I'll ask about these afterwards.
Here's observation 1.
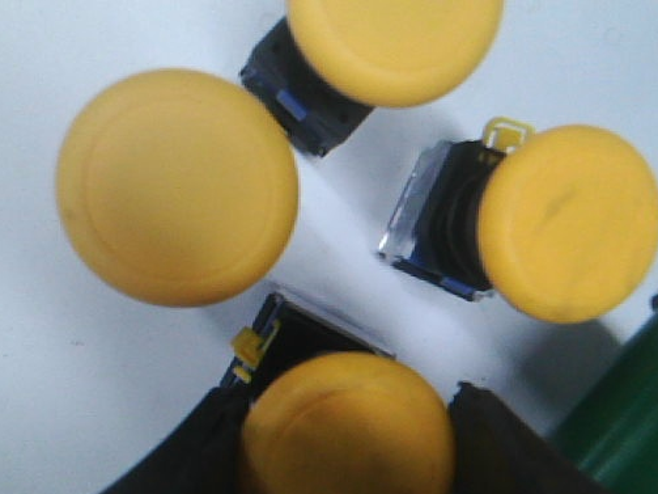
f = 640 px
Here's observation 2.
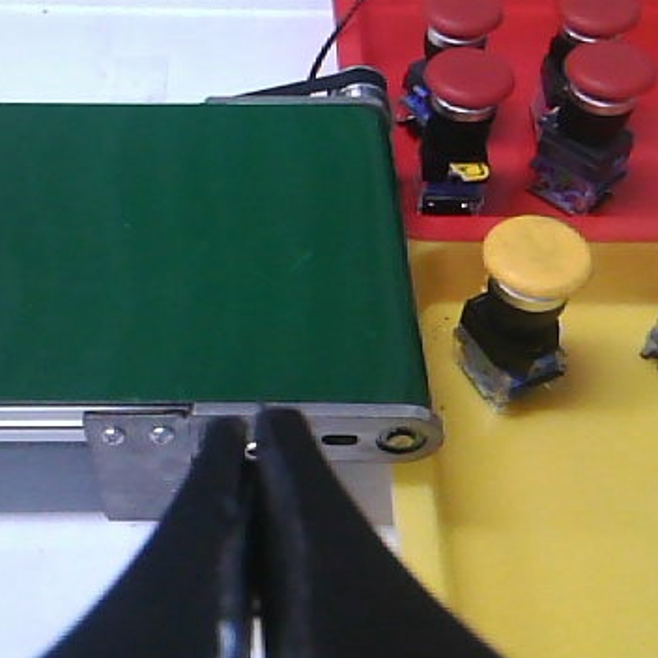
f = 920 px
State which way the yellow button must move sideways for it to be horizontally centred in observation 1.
right
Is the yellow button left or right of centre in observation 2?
right
